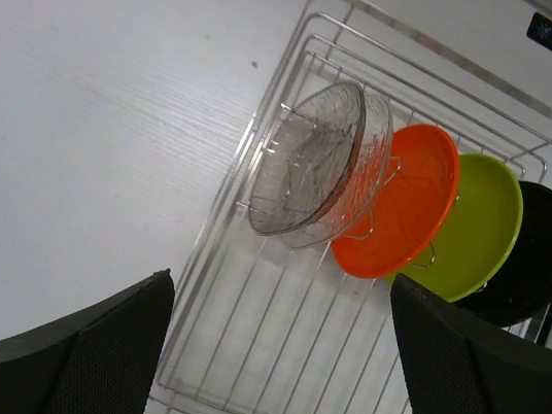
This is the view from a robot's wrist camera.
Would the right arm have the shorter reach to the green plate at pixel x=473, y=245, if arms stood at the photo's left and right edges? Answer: Yes
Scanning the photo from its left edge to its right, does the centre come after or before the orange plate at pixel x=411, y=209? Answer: Before
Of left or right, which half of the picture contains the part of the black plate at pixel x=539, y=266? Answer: Right
